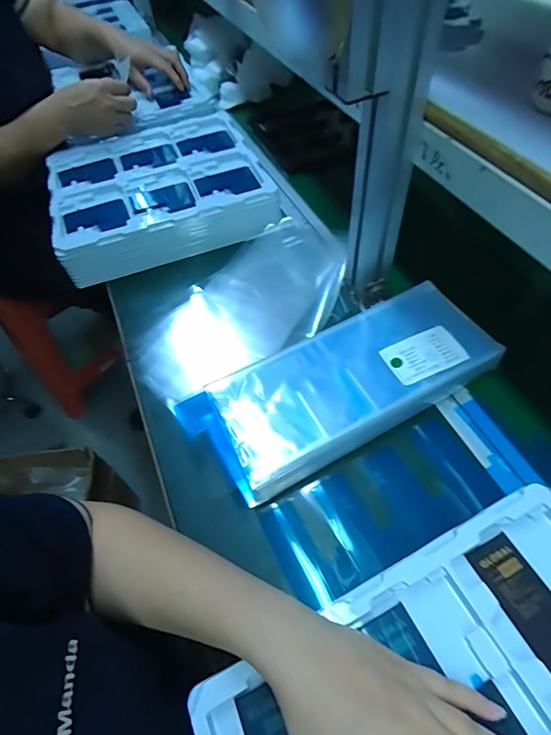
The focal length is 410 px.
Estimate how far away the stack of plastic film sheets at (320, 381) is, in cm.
44.4
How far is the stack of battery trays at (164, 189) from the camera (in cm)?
67.3
